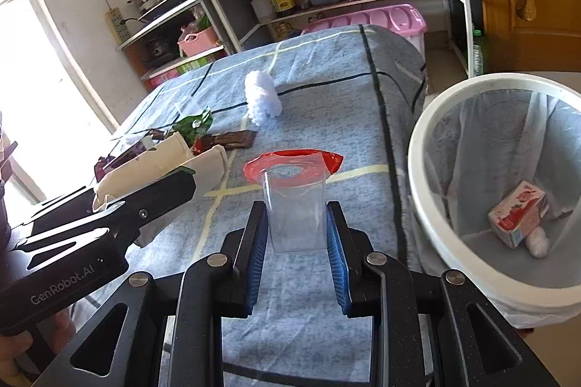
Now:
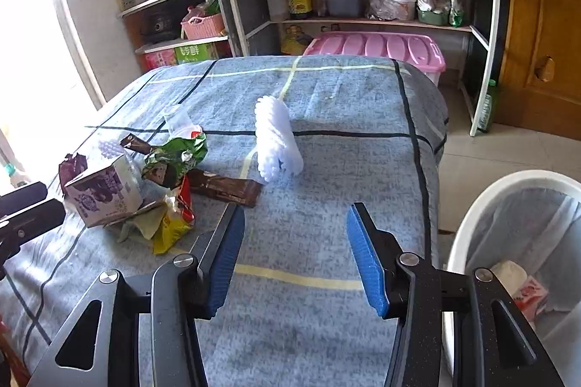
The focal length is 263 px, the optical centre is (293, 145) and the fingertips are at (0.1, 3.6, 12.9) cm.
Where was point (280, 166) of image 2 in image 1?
[267, 115]
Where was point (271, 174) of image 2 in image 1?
[261, 122]
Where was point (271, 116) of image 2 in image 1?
[257, 81]
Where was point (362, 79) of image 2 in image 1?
[332, 44]
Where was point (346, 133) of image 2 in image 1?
[318, 84]
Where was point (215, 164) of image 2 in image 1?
[220, 128]
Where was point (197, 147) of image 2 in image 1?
[204, 118]
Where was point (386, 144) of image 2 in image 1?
[351, 82]
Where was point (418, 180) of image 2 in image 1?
[376, 100]
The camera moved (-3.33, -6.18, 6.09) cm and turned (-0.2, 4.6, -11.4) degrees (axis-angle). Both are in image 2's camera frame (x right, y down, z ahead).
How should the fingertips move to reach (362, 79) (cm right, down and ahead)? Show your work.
Match in image 1: (332, 44)
Lens distortion: small
Without the rotation = (332, 44) rotated by (0.2, -4.6, 11.4) degrees = (330, 52)
Disparity in x = 330 − 362 = -32 px
Pixels from centre = 330 − 293 = 37 px
Depth = (focal length × move right − pixels from centre × move ahead) ÷ disparity = (263 × (-3.33) − 37 × 6.09) ÷ (-32) = (-875.79 − 225.33) ÷ (-32) = -1101.12 ÷ (-32) = 34.4 cm
Right of the camera ≈ 9.5 cm
Down from the camera ≈ -9.0 cm
Offset = (right, down, depth) − fingertips = (9.5, -9.0, 34.4) − (0.1, 3.6, 12.9) = (9.4, -12.6, 21.5) cm
Would the fingertips close on that exact spot? no
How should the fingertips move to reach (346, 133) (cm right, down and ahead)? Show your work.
Match in image 1: (318, 84)
Lens distortion: small
Without the rotation = (318, 84) rotated by (0.2, -4.6, 11.4) degrees = (309, 87)
Disparity in y = 87 − 133 = -46 px
Pixels from centre = 87 − 145 = -58 px
Depth = (focal length × move down − pixels from centre × move ahead) ÷ disparity = (263 × (-6.18) − (-58) × 6.09) ÷ (-46) = (-1625.34 − (-353.22)) ÷ (-46) = -1272.12 ÷ (-46) = 27.7 cm
Right of the camera = (x − centre x) × depth ÷ focal length = (346 − 293) × 27.7 ÷ 263 = 5.6 cm
Down from the camera = (y − centre y) × depth ÷ focal length = (133 − 145) × 27.7 ÷ 263 = -1.3 cm
Offset = (right, down, depth) − fingertips = (5.6, -1.3, 27.7) − (0.1, 3.6, 12.9) = (5.5, -4.9, 14.8) cm
Would the fingertips close on that exact spot? no
